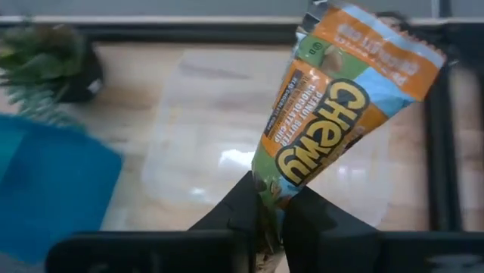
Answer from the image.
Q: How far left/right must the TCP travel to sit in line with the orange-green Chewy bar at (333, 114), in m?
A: Right by 0.014 m.
